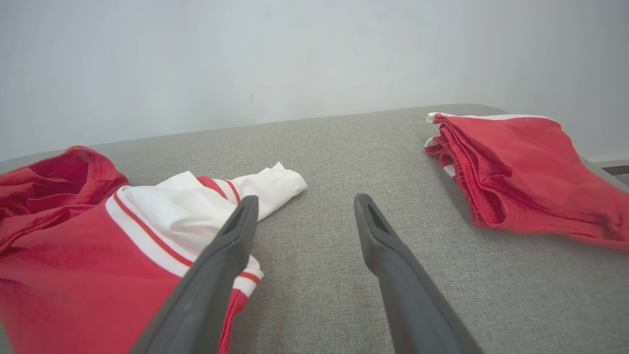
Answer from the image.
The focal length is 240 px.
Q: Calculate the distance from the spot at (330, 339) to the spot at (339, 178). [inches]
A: ~6.1 inches.
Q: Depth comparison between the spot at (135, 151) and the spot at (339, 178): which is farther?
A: The spot at (135, 151).
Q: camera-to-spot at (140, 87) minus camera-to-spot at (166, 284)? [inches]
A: ~14.5 inches.
